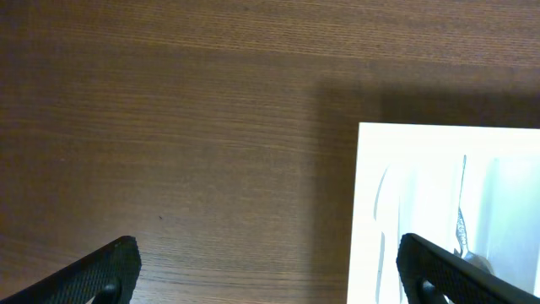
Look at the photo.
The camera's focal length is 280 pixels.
**What's the distance from my viewpoint to the point at (55, 67)?
[1] 14 centimeters
[2] 30 centimeters**
[2] 30 centimeters

**Tell me how far into the scene the point at (341, 145) sits, measured from the camera.
[1] 30 centimeters
[2] 20 centimeters
[3] 43 centimeters
[4] 14 centimeters**
[1] 30 centimeters

**Compute the depth of the point at (290, 289) in camera coordinates.
[1] 59 centimeters
[2] 9 centimeters
[3] 31 centimeters
[4] 17 centimeters**
[3] 31 centimeters

**If I'm looking through this camera, how far away is the point at (122, 223)?
[1] 18 centimeters
[2] 31 centimeters**
[2] 31 centimeters

**Say the depth of the point at (296, 232).
[1] 106 centimeters
[2] 57 centimeters
[3] 31 centimeters**
[3] 31 centimeters

